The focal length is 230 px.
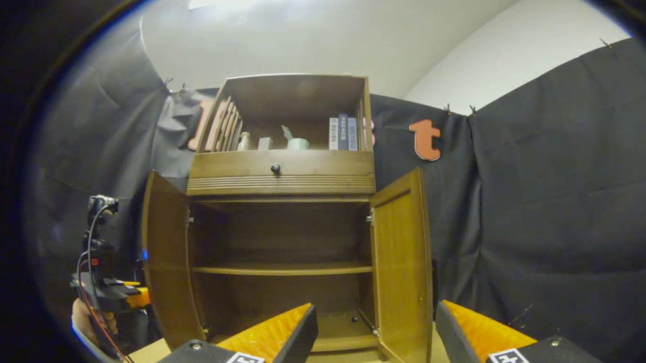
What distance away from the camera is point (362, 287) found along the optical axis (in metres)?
0.785

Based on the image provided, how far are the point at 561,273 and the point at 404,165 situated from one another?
0.988m

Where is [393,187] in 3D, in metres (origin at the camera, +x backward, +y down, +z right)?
(-0.464, 0.012, 0.150)

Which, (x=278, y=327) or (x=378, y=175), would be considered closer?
(x=278, y=327)

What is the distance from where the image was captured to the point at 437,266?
911 millimetres

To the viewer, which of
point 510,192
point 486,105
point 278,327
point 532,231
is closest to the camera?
point 278,327

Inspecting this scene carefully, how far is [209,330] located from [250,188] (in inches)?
20.46

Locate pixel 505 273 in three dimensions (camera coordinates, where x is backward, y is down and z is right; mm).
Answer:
(-741, 492, 869)

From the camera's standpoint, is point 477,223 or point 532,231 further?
point 477,223

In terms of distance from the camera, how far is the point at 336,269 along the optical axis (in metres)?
0.580

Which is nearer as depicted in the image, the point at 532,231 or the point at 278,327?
the point at 278,327

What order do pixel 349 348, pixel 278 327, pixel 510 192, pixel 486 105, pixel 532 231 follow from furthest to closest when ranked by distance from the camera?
1. pixel 486 105
2. pixel 510 192
3. pixel 532 231
4. pixel 349 348
5. pixel 278 327

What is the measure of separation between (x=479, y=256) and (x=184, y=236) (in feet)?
4.339

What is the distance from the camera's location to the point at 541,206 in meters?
0.649

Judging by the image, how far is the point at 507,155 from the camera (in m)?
0.909

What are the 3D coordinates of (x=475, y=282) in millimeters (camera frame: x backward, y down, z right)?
(-884, 606, 797)

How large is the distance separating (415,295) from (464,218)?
89.3cm

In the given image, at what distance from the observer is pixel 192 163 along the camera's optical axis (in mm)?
622

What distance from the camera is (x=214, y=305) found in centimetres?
59.9

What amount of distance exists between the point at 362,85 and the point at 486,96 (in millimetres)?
1092

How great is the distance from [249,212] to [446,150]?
1.119m

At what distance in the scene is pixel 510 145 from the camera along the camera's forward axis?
900mm

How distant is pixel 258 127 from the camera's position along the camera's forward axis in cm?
110.4
